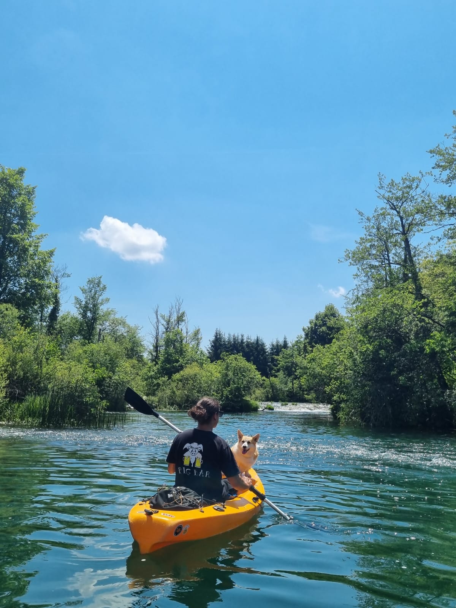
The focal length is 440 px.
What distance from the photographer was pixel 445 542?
4727 millimetres

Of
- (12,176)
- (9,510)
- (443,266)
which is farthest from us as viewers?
(12,176)

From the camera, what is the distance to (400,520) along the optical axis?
5.57 m

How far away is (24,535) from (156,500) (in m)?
1.36

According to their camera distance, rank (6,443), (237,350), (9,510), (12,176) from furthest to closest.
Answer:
(237,350) > (12,176) > (6,443) > (9,510)

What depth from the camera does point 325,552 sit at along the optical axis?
4.29m

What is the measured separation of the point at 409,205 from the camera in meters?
26.0

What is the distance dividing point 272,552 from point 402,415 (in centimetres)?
1782

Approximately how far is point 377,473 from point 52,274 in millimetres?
33815

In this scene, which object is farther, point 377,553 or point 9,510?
point 9,510

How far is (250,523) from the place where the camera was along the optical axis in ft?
17.4

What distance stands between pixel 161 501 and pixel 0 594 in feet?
5.38

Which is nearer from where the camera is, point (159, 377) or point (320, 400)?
point (320, 400)

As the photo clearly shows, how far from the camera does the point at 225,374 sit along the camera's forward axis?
125 feet

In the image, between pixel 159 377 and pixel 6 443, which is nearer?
pixel 6 443

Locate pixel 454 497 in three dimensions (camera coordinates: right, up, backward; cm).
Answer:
(361, -308, -701)

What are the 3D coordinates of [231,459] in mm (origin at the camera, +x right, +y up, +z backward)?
(44, -1727, -4891)

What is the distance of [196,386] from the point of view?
38.8 metres

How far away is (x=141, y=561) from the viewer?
384 cm

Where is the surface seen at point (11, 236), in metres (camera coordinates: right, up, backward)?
(-15.21, 4.71, -30.84)

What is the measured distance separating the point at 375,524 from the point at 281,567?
1.98 meters

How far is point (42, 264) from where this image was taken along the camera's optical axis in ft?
109

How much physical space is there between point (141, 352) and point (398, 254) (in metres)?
41.4
